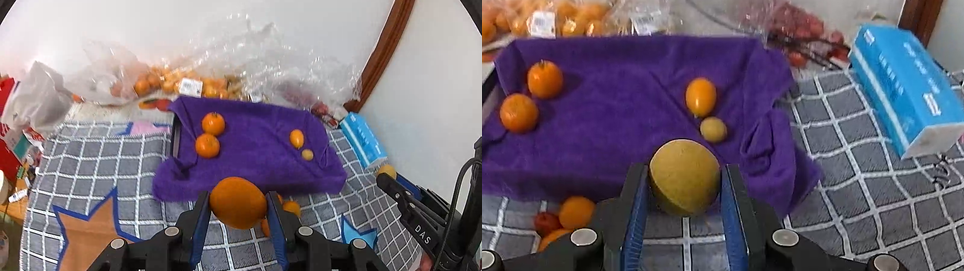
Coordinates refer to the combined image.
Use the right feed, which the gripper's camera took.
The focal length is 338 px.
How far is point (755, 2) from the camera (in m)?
0.382
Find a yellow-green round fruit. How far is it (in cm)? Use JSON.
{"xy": [684, 177], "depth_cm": 10.4}
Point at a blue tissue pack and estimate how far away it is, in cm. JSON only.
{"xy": [908, 88], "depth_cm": 28.2}
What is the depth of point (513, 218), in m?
0.256
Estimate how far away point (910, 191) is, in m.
0.253
